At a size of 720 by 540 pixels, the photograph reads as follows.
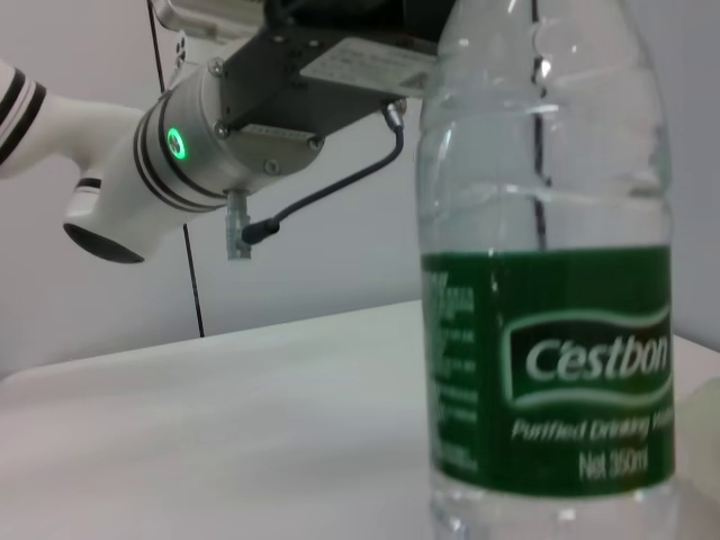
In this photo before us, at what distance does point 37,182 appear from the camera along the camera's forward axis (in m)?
0.66

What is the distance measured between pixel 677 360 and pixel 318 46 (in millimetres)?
503

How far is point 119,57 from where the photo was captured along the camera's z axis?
0.67m

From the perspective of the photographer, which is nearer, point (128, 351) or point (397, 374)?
point (397, 374)

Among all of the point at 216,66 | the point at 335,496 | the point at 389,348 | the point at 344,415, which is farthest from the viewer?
the point at 389,348

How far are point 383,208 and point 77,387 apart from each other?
0.37 metres

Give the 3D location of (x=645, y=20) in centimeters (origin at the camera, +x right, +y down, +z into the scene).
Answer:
(24.6, -22.2, 60.9)

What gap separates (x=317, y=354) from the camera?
0.64m

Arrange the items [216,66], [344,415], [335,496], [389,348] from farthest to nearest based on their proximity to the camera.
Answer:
1. [389,348]
2. [344,415]
3. [335,496]
4. [216,66]

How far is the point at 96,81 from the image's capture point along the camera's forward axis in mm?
663

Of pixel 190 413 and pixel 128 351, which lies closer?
pixel 190 413

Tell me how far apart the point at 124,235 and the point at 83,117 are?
0.06 meters

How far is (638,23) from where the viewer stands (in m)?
0.62

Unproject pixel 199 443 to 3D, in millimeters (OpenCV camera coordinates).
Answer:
(-120, 123, 490)

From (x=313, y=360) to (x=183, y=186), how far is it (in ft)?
1.28

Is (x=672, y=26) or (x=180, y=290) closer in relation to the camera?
(x=672, y=26)

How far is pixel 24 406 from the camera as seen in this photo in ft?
1.92

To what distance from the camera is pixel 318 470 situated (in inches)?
17.29

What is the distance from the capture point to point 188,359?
662 millimetres

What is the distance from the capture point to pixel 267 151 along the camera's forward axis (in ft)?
0.75

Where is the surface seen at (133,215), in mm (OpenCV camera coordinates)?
(-105, -25, 307)

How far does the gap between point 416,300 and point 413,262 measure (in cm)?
4.5

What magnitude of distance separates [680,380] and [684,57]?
26.7 centimetres
